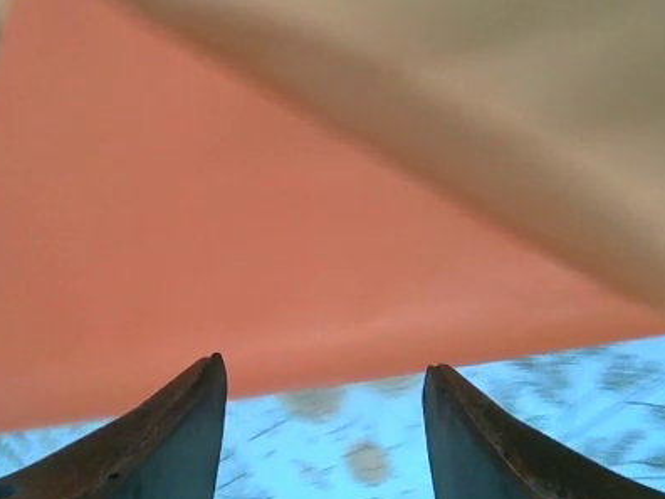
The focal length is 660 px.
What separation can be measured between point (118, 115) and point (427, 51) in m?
0.13

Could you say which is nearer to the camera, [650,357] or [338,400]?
[650,357]

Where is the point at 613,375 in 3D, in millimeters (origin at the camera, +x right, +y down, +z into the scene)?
(89, 40, 207)

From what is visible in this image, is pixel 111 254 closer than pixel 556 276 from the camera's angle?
No

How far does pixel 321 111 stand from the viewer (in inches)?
8.79

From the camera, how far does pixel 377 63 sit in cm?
21.0

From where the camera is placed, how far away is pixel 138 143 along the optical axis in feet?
0.85

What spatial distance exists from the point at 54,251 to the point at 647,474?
0.25m

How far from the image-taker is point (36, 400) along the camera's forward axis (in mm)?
320

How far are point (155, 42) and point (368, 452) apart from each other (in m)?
0.17

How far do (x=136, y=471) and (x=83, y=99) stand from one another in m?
0.22

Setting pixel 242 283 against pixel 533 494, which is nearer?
pixel 533 494

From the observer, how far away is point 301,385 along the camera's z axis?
0.862 ft

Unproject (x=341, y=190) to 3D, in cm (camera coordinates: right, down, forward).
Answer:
(0.3, -2.0, 22.9)

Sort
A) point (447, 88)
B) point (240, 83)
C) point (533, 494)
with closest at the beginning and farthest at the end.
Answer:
1. point (533, 494)
2. point (447, 88)
3. point (240, 83)

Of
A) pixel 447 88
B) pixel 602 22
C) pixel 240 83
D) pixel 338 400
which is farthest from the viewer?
pixel 338 400

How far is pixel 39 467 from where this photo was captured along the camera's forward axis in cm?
8.4

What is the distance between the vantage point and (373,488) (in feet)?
0.86

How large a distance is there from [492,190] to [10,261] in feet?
0.71

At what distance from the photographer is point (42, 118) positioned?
0.28m

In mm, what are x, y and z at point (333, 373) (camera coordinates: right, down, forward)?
(0, 48, 254)

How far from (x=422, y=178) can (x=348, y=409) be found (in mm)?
97

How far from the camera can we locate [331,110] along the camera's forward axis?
8.72 inches
